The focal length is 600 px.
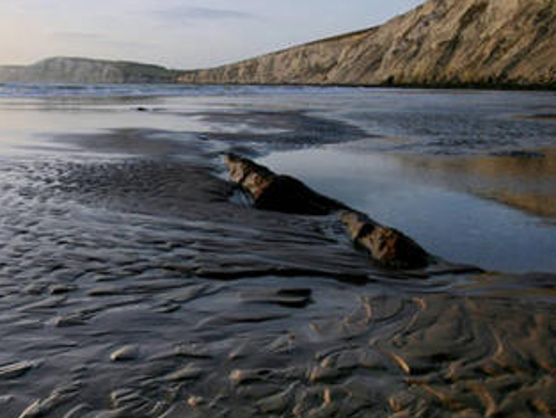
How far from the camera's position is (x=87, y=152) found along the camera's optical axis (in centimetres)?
1715

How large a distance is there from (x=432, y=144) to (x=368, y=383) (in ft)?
60.9

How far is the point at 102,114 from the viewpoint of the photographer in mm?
32964

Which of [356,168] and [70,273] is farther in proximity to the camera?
[356,168]

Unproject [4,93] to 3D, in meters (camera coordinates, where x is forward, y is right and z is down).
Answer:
(60.36, -28.63, -12.05)

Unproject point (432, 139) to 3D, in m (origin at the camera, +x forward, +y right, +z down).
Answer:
(24.09, 5.52, -2.48)

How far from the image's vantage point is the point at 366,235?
8.69m

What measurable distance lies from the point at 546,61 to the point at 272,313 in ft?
271

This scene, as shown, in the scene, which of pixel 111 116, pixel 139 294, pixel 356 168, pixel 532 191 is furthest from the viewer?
pixel 111 116

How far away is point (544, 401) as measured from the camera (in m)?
4.57

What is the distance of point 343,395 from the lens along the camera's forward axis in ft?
14.6

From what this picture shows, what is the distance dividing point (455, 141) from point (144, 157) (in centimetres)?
1212

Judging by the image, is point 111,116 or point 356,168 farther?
point 111,116

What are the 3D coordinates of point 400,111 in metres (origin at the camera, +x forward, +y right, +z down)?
(41.98, 7.57, -6.21)

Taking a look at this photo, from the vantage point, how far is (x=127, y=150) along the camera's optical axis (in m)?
17.8

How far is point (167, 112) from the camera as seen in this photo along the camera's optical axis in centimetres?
3638

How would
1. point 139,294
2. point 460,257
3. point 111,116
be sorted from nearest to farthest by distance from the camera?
point 139,294 < point 460,257 < point 111,116

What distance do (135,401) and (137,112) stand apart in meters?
32.9

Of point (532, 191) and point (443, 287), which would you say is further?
point (532, 191)

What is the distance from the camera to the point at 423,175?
51.5ft

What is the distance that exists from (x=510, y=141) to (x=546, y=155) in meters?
4.14

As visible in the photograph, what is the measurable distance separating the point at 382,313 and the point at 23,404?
3.60 m

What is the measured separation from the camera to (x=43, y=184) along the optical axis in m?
12.1
